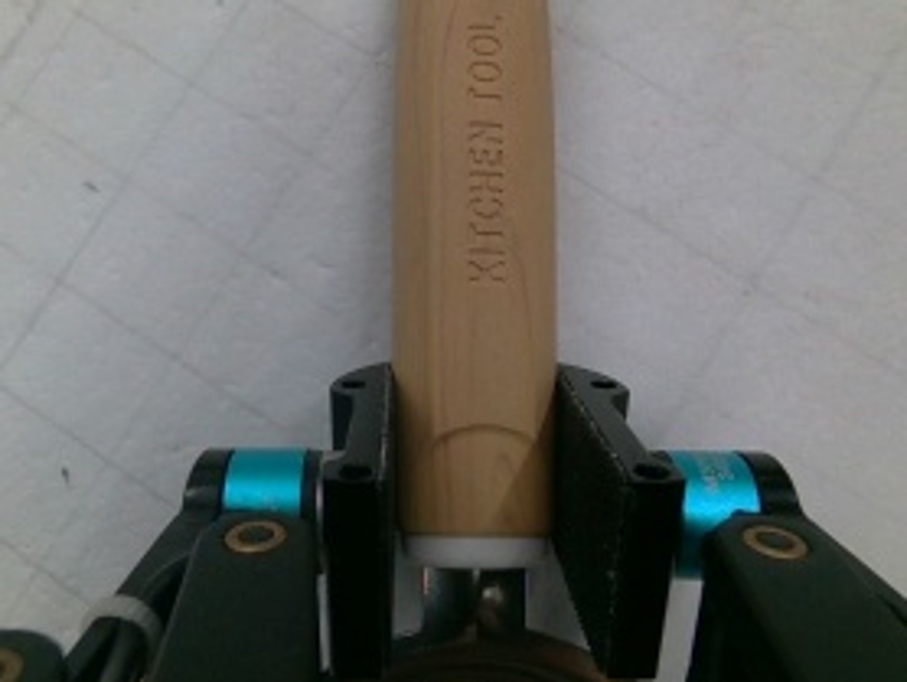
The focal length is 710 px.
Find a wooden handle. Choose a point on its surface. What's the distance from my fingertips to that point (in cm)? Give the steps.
Where the fingertips would meet: at (465, 438), depth ≈ 11.4 cm
Wooden handle: at (474, 89), depth ≈ 8.9 cm
Ahead = object depth - fingertip depth = 8.9 - 11.4 = -2.5 cm
Right of the fingertips ≈ -0.1 cm
Down from the fingertips ≈ -4.5 cm
Straight-line distance = sqrt(ahead^2 + right^2 + down^2) = sqrt((-2.5)^2 + (-0.1)^2 + (-4.5)^2) = 5.1 cm
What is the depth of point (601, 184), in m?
0.114
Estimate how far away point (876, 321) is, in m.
0.110
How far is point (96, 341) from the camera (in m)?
0.114
